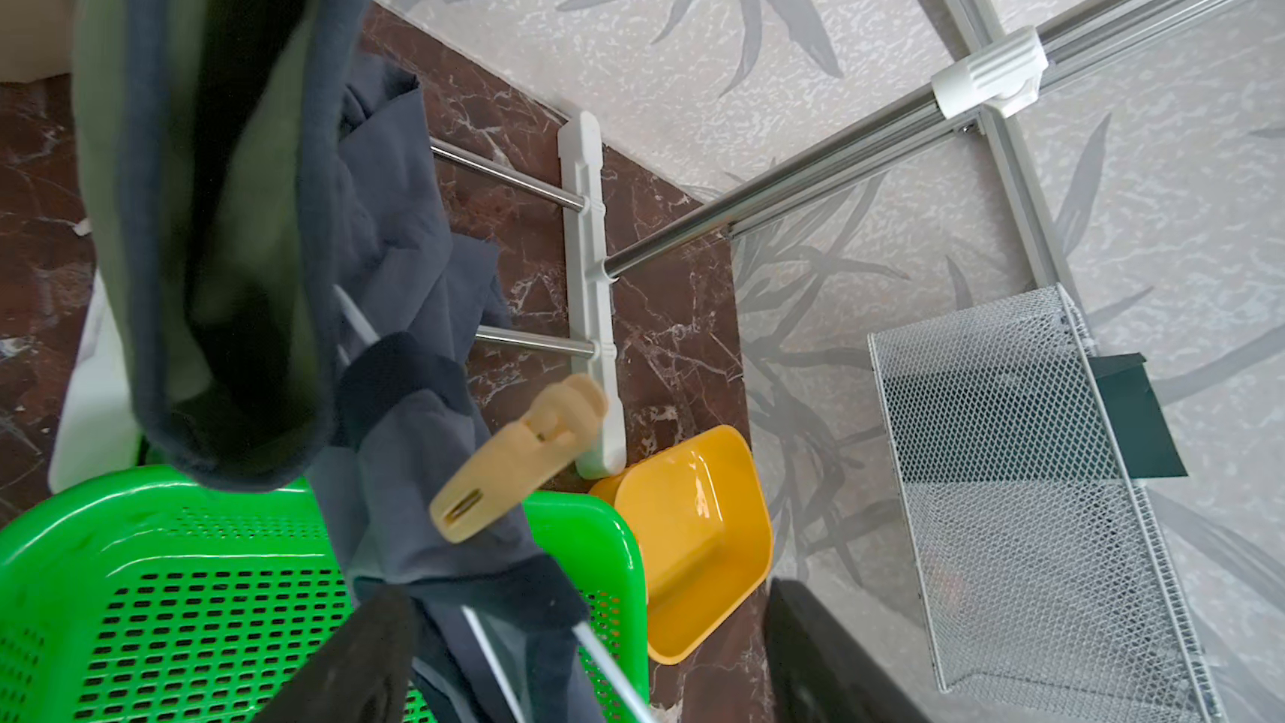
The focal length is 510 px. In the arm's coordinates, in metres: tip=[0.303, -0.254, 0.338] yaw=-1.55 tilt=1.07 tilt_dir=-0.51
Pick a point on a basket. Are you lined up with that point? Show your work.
Basket: pixel (128, 621)
Spot straight below the gripper: (465, 593)
Gap right in the picture: about -0.048 m
Gap up in the picture: about -0.026 m
Picture right, in the arm's axes = (cos(yaw), sin(yaw)) = (cos(-1.55), sin(-1.55)) = (0.021, -1.000)
Picture up, in the arm's axes = (-sin(yaw), cos(yaw)) = (1.000, 0.021)
Move = gap right * picture right + gap up * picture up = -0.048 * (0.021, -1.000) + (-0.026) * (1.000, 0.021) = (-0.027, 0.047) m
Goal = tip + move = (0.303, -0.254) + (-0.027, 0.047) = (0.276, -0.207) m
Length of the move = sqrt((-0.027)^2 + 0.047^2) = 0.054 m
Lined up (within 0.02 m)? 0.054 >= 0.02, so no
